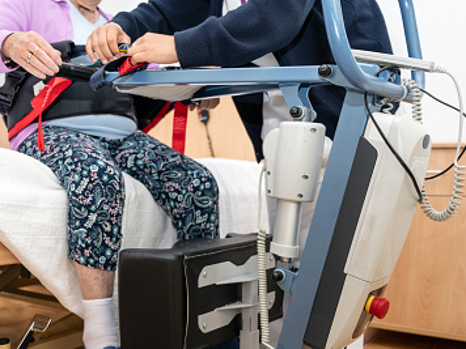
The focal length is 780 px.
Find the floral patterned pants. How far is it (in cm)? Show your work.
Location: (107, 188)
Endpoints: (18, 149), (217, 207)
Apparent span = sqrt((217 - 18)**2 + (207 - 149)**2) = 207 px
Real span ~ 47.6 cm
Distance from the camera = focal length * real span / apparent span = 780 * 47.6 / 207 = 179.4 cm
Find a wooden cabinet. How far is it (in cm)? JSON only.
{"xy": [453, 254], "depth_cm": 251.0}
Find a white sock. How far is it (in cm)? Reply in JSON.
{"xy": [98, 324], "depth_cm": 168.9}
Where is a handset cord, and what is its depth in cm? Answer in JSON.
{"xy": [265, 281], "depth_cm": 153.4}
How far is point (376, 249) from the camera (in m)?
1.463
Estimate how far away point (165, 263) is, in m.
1.546
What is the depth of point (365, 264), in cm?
146.4
